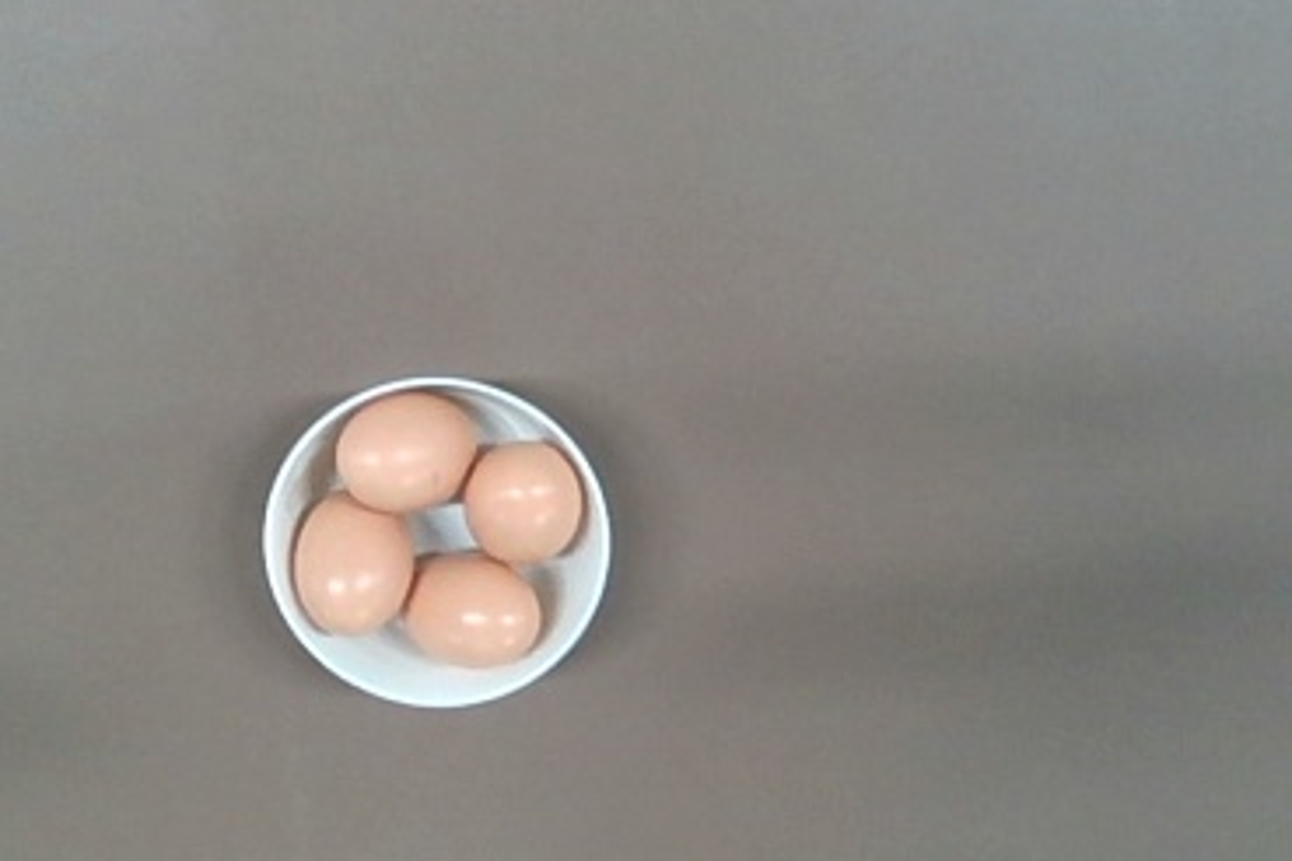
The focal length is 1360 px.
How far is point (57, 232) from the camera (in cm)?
48.5
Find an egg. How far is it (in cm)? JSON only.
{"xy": [407, 449], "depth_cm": 45.6}
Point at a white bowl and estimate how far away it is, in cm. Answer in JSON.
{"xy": [383, 666], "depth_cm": 48.5}
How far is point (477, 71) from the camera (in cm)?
47.4
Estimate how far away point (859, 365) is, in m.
0.503
